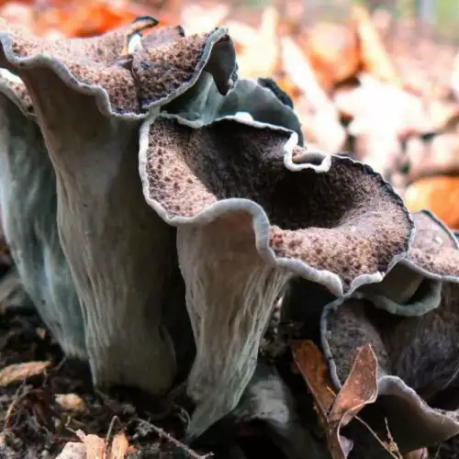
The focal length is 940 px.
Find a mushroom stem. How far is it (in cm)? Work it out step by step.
Position in the image: (109, 237)
Endpoints: (54, 74), (151, 391)
Size in the image = √((151 - 54)² + (391 - 74)²) = 332 px
Real size ≈ 6.8 cm
Distance from the camera = focal length · real size / size in the image = 940 · 6.8 / 332 = 19.3 cm
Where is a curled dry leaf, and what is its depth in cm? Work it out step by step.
Position in the image: (374, 49)
Endpoints: (354, 5), (396, 85)
Size in the image = √((396 - 354)² + (85 - 5)²) = 90 px
Real size ≈ 4.6 cm
Distance from the camera = focal length · real size / size in the image = 940 · 4.6 / 90 = 48.0 cm
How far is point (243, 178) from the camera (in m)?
0.197
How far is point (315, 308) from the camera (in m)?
0.223
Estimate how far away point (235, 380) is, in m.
0.200
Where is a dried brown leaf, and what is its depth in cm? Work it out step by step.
Position in the image: (357, 387)
Endpoints: (341, 425), (372, 349)
Size in the image = √((372 - 341)² + (425 - 349)²) = 82 px
Real size ≈ 1.7 cm
Distance from the camera = focal length · real size / size in the image = 940 · 1.7 / 82 = 19.5 cm
